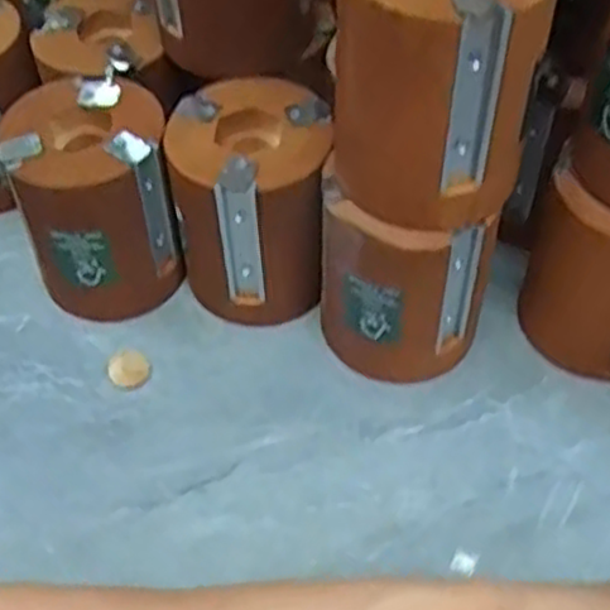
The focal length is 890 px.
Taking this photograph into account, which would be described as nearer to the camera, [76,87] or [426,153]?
[426,153]

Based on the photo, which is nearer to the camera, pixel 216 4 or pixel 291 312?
pixel 216 4

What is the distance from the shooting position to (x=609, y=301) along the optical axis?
15.21 inches

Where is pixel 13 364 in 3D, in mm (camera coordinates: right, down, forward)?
(-146, 30, 446)

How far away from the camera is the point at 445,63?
0.986 feet

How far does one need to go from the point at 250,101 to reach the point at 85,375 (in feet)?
0.515

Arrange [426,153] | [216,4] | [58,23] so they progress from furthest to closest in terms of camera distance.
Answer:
[58,23] → [216,4] → [426,153]

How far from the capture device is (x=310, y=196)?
39.2 cm

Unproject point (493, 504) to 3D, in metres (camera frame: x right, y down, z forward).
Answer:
(0.083, 0.088, 0.399)

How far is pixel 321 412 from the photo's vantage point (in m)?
0.425

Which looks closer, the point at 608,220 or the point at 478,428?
the point at 608,220

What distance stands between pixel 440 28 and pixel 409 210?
0.082m

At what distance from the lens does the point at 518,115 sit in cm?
33.1

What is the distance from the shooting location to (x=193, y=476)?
1.344 feet

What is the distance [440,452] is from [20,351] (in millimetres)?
214

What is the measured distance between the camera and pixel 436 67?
0.995ft

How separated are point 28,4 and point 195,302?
18.0cm

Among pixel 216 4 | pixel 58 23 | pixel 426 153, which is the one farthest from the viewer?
pixel 58 23

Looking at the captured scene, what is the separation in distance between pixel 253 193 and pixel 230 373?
10.0 centimetres

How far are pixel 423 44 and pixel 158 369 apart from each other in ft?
0.715

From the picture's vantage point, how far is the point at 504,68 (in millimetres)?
307

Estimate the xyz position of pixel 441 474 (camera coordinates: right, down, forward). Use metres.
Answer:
(0.062, 0.076, 0.408)

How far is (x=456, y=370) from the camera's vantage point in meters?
0.440
